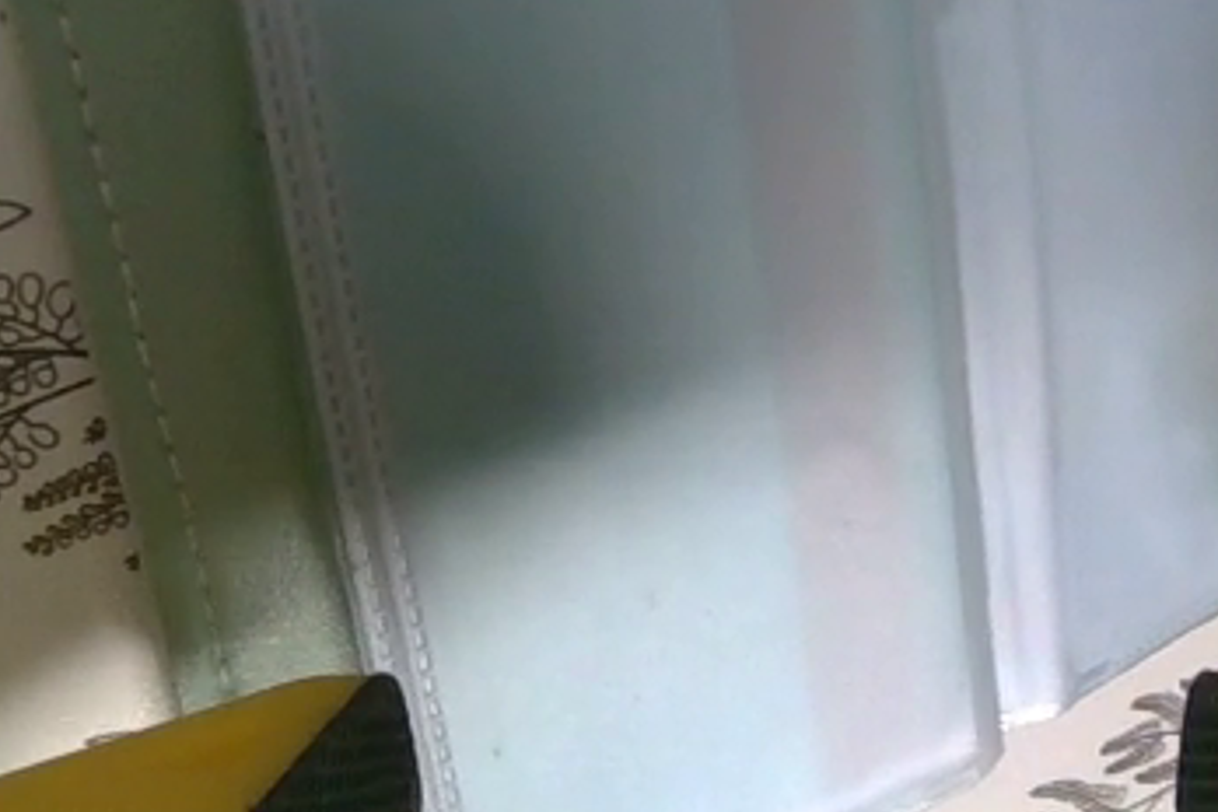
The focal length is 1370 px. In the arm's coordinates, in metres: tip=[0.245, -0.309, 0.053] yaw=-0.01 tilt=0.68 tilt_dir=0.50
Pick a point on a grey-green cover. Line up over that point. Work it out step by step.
Grey-green cover: at (134, 274)
Going straight down, the gripper lands at: (578, 586)
Offset right in the image ≈ -0.033 m
Offset up in the image ≈ 0.031 m
Image right, in the arm's axes = (cos(yaw), sin(yaw)) = (cos(-0.01), sin(-0.01)) = (1.000, -0.010)
Image up, in the arm's axes = (-sin(yaw), cos(yaw)) = (0.010, 1.000)
Move = offset right · image right + offset up · image up = -0.033 · (1.000, -0.010) + 0.031 · (0.010, 1.000) = (-0.033, 0.031) m
Goal = tip + move = (0.245, -0.309) + (-0.033, 0.031) = (0.212, -0.278) m
Length of the move = √((-0.033)² + 0.031²) = 0.045 m
Already lined up (within 0.02 m)? 0.045 ≥ 0.02, so no
